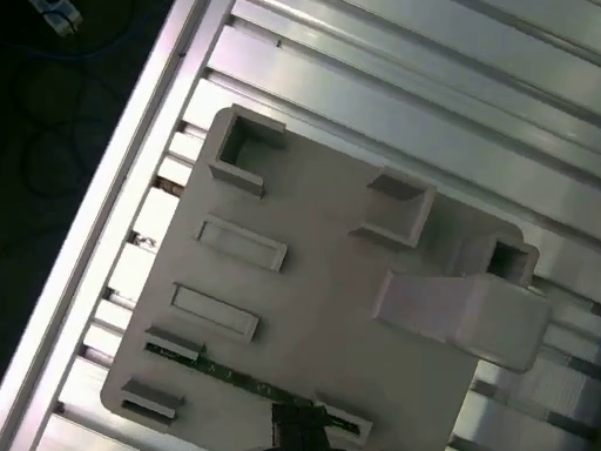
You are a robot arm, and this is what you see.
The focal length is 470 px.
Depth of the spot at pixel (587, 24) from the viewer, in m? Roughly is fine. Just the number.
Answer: 0.34
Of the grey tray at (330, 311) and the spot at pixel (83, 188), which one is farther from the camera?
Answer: spot at pixel (83, 188)
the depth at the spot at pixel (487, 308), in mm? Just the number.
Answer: 164
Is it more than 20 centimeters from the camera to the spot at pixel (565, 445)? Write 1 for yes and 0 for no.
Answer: 1
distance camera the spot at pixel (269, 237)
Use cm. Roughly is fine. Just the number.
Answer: 30
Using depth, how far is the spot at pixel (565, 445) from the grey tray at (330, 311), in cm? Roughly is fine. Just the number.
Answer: 18
